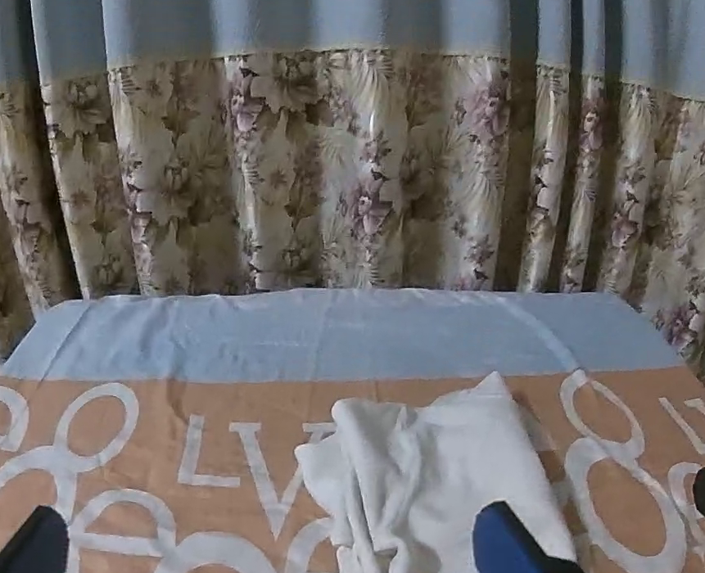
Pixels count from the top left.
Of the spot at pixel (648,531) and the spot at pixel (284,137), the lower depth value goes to the spot at pixel (648,531).
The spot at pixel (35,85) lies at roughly 76.8 centimeters from the camera.
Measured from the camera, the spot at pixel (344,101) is 88.2 centimeters away.
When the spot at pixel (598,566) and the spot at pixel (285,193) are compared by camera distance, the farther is the spot at pixel (285,193).
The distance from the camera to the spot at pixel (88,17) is 74.2 centimeters.
